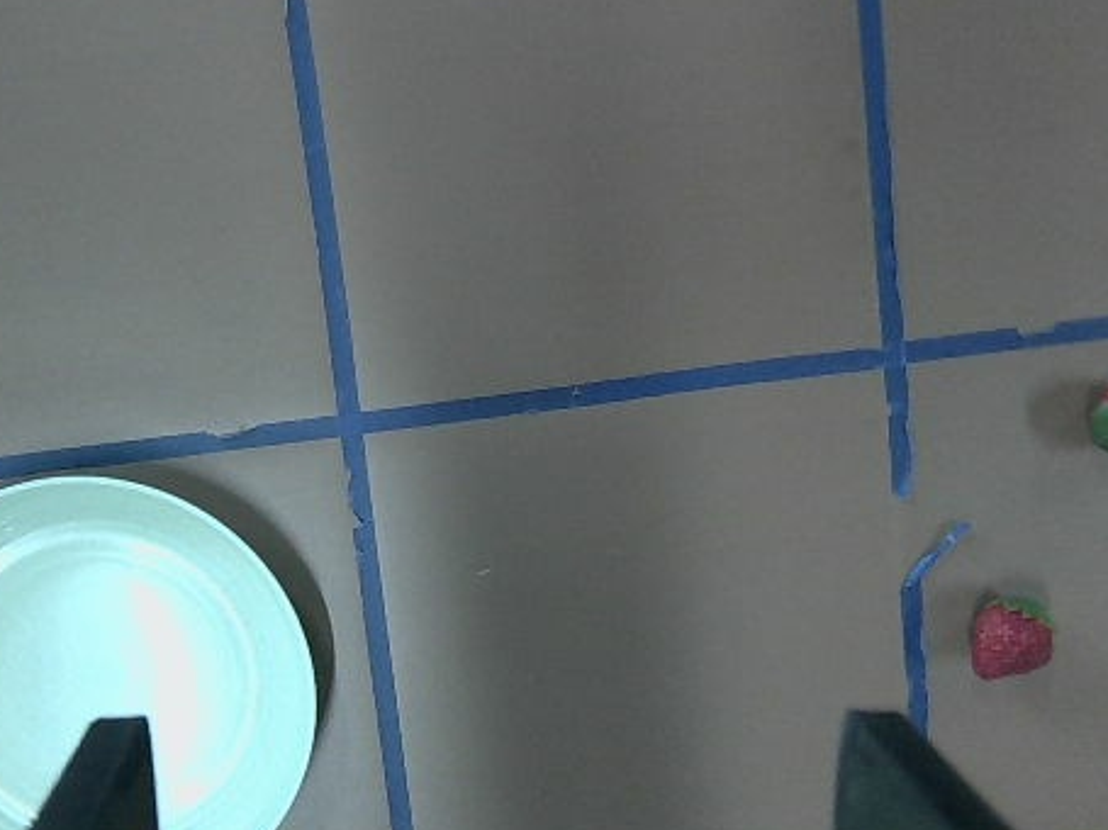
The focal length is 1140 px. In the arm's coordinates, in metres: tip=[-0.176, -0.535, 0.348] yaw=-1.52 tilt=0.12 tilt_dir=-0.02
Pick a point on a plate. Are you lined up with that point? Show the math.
Plate: at (69, 602)
Spot straight below the gripper: (449, 486)
Offset right in the picture ≈ -0.170 m
Offset up in the picture ≈ -0.050 m
Picture right, in the arm's axes = (cos(yaw), sin(yaw)) = (cos(-1.52), sin(-1.52)) = (0.051, -0.999)
Picture up, in the arm's axes = (-sin(yaw), cos(yaw)) = (0.999, 0.051)
Move = offset right * picture right + offset up * picture up = -0.170 * (0.051, -0.999) + (-0.050) * (0.999, 0.051) = (-0.059, 0.167) m
Goal = tip + move = (-0.176, -0.535) + (-0.059, 0.167) = (-0.235, -0.368) m
Length of the move = sqrt((-0.059)^2 + 0.167^2) = 0.177 m
Lined up (within 0.02 m)? 0.177 >= 0.02, so no
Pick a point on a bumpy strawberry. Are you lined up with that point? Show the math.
Bumpy strawberry: at (1011, 631)
Spot straight below the gripper: (449, 486)
Offset right in the picture ≈ 0.237 m
Offset up in the picture ≈ -0.062 m
Picture right, in the arm's axes = (cos(yaw), sin(yaw)) = (cos(-1.52), sin(-1.52)) = (0.051, -0.999)
Picture up, in the arm's axes = (-sin(yaw), cos(yaw)) = (0.999, 0.051)
Move = offset right * picture right + offset up * picture up = 0.237 * (0.051, -0.999) + (-0.062) * (0.999, 0.051) = (-0.050, -0.240) m
Goal = tip + move = (-0.176, -0.535) + (-0.050, -0.240) = (-0.226, -0.775) m
Length of the move = sqrt((-0.050)^2 + (-0.240)^2) = 0.245 m
Lined up (within 0.02 m)? 0.245 >= 0.02, so no
